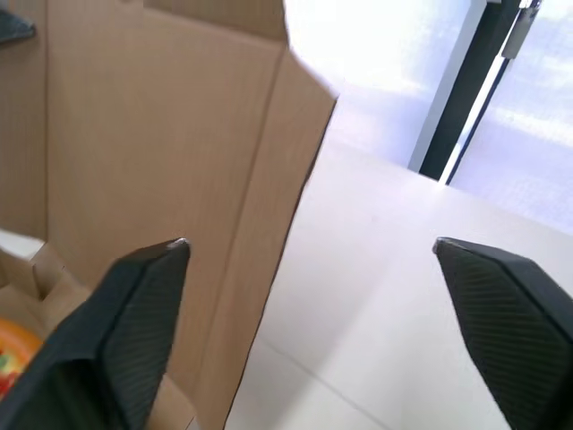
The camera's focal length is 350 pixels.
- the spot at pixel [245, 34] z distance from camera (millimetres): 130
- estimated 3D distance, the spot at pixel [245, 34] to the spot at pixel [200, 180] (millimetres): 64
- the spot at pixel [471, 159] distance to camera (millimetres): 739
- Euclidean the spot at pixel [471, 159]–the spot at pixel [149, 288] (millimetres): 801
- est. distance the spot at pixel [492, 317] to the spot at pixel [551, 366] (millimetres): 16
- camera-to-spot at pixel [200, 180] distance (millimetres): 160
